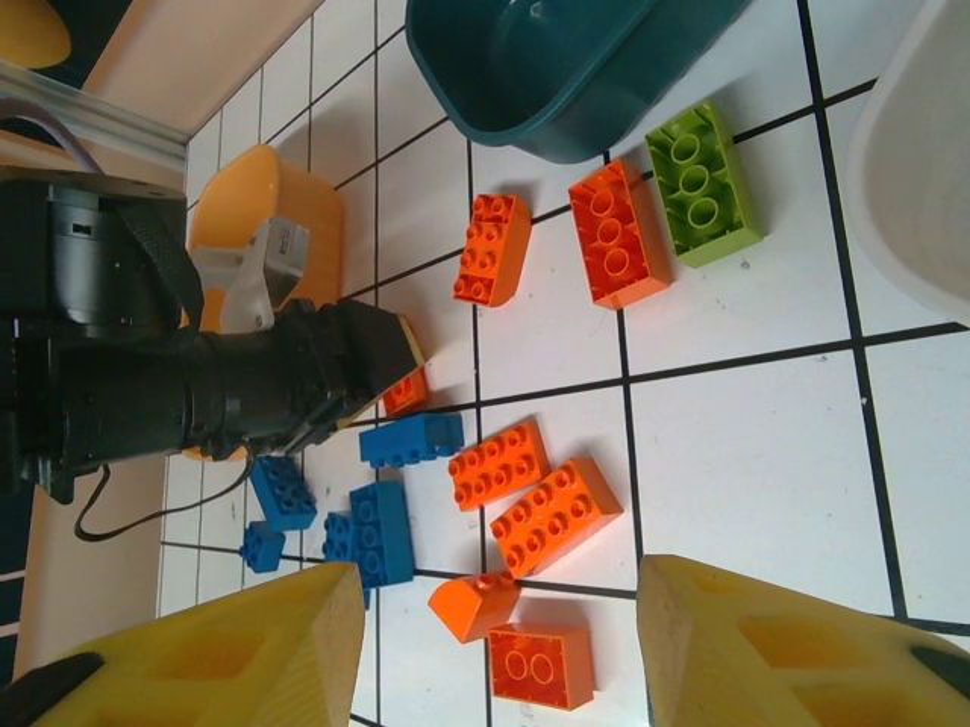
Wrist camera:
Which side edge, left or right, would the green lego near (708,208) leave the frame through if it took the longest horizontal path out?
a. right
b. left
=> b
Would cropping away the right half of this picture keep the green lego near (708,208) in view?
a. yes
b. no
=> b
